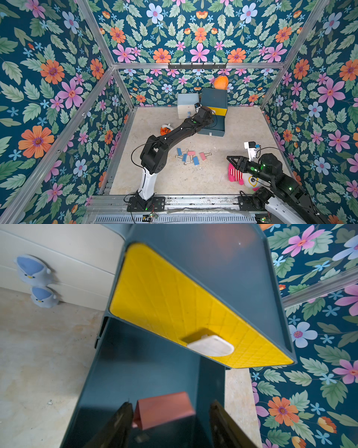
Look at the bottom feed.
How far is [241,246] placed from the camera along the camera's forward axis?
13.6 cm

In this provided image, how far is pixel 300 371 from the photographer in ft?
1.457

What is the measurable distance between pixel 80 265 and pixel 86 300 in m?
0.076

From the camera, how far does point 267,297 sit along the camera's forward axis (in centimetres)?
14.2

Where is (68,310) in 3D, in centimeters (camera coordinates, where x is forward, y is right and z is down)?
(21.9, -18.5, -4.2)

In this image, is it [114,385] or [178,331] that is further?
[114,385]

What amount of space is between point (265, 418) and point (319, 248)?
0.548 meters

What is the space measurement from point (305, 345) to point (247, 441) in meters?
0.579

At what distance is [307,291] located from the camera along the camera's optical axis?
43.5cm

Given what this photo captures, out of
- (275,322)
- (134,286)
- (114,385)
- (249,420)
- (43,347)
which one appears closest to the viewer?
(134,286)

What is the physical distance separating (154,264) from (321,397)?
62.5 cm

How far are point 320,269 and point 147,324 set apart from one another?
22.00 inches

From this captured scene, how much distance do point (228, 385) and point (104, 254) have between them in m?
0.454

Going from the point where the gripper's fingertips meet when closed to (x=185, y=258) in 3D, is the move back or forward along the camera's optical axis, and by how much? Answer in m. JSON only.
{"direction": "back", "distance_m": 0.025}

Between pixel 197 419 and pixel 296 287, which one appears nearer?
pixel 197 419

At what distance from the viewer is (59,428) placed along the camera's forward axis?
179mm

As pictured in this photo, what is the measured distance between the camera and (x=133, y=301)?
0.281ft

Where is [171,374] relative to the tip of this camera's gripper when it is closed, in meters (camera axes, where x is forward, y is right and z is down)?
(0.113, -0.004, 0.009)

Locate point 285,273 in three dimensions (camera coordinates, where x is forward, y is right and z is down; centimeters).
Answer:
(39.5, 35.6, -18.8)

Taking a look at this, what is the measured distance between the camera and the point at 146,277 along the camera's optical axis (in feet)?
0.222

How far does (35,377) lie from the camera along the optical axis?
17.8 centimetres

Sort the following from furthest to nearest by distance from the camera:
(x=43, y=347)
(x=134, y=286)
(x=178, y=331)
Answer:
(x=43, y=347)
(x=178, y=331)
(x=134, y=286)

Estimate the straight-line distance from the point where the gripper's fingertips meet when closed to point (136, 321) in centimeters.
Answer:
7.2

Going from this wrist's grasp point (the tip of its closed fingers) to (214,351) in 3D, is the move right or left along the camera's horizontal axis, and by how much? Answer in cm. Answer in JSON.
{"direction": "right", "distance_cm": 4.0}

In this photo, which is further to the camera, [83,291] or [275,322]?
[83,291]

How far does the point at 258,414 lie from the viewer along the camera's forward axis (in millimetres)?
520

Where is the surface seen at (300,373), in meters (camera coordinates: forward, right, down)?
(0.444, 0.453, 0.122)
